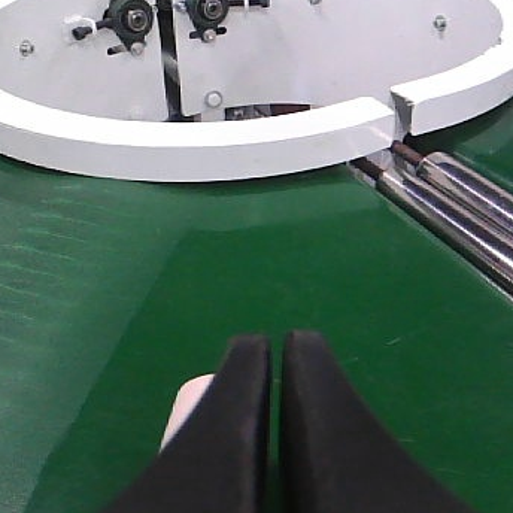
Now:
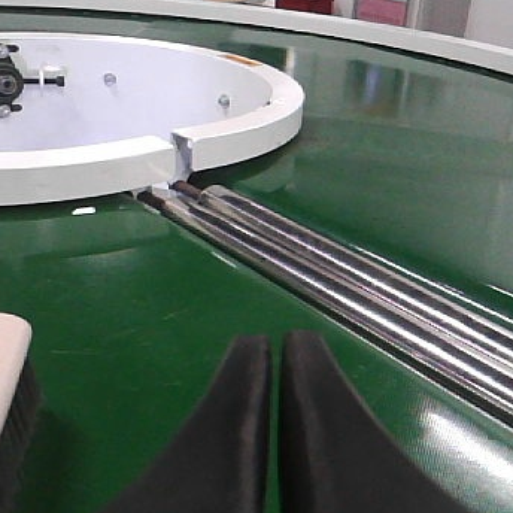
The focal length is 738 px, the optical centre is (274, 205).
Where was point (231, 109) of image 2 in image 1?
[449, 35]
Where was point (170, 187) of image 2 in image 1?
[386, 150]
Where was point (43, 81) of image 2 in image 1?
[248, 2]
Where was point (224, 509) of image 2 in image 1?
on the gripper
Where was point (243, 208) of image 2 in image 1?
[471, 185]
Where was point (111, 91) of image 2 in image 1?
[316, 11]
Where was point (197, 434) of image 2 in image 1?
on the gripper
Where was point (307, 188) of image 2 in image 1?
out of view
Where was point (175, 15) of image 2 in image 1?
out of view
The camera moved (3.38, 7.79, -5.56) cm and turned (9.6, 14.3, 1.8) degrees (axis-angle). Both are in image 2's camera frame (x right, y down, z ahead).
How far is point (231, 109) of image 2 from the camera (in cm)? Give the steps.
In image 1: (449, 35)
Lens distortion: small
Without the rotation = (449, 35) rotated by (-9.6, -14.3, -1.8) degrees = (256, 162)
Parallax in y = 162 - 109 = 53 px
Pixels from centre = 162 - 205 = -43 px
Depth = (focal length × move down - pixels from centre × move ahead) / parallax = (738 × 7.79 - (-43) × (-5.56)) / 53 = (5749.02 - 239.08) / 53 = 5509.94 / 53 = 104.0 cm
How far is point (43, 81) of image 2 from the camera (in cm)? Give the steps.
In image 1: (248, 2)
Lens distortion: small
Without the rotation = (248, 2) rotated by (-9.6, -14.3, -1.8) degrees = (57, 129)
Parallax in y = 129 - 81 = 48 px
Pixels from centre = 129 - 205 = -76 px
Depth = (focal length × move down - pixels from centre × move ahead) / parallax = (738 × 7.79 - (-76) × (-5.56)) / 48 = (5749.02 - 422.56) / 48 = 5326.46 / 48 = 111.0 cm
